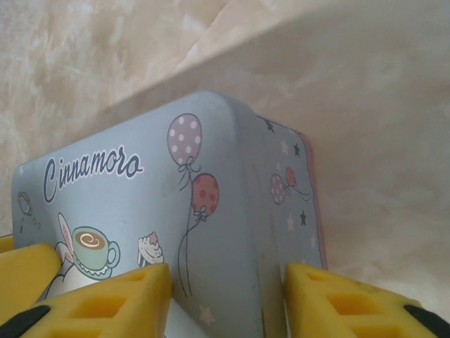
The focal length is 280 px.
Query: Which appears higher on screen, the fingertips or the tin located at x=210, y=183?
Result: the tin located at x=210, y=183
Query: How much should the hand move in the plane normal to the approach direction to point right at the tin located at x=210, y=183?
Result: left: 0.5 centimeters; up: 3.3 centimeters
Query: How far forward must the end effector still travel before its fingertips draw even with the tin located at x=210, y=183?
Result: 0.6 centimeters
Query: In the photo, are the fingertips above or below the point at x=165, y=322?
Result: above
